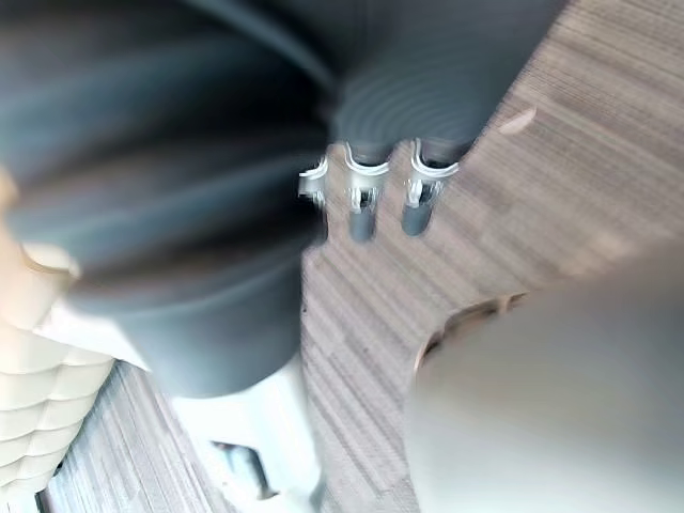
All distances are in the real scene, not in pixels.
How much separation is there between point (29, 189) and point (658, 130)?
0.659 metres

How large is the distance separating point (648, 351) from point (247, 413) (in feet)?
0.432

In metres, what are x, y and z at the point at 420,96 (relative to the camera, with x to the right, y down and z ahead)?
(0.019, -0.039, 0.072)

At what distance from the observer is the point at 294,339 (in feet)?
0.263

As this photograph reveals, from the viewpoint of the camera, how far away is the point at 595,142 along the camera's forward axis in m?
0.482

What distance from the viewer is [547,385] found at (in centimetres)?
12.6

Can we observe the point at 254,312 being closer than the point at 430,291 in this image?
Yes

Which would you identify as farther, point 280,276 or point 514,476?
point 514,476

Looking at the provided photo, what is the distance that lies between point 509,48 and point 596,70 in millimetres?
605

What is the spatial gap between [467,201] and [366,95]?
0.560 meters

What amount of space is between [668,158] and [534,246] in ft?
0.647

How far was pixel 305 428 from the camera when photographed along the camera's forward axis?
10.8cm

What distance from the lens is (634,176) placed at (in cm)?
45.6

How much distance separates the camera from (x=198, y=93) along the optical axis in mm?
43

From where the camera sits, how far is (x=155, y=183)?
0.044 m

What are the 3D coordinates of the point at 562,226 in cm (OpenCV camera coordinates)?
(34.9, -6.7, 49.9)

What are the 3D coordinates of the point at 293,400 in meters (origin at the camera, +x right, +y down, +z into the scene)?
(-0.012, 0.038, 0.094)

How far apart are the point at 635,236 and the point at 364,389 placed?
0.516 m

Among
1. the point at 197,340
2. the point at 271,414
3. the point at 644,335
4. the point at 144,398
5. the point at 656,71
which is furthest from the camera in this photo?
the point at 144,398

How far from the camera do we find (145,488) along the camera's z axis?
3.573 ft

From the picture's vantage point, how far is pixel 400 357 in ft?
2.088

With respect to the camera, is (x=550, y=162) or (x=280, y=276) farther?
(x=550, y=162)

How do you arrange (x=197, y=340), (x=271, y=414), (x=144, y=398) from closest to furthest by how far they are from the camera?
(x=197, y=340)
(x=271, y=414)
(x=144, y=398)
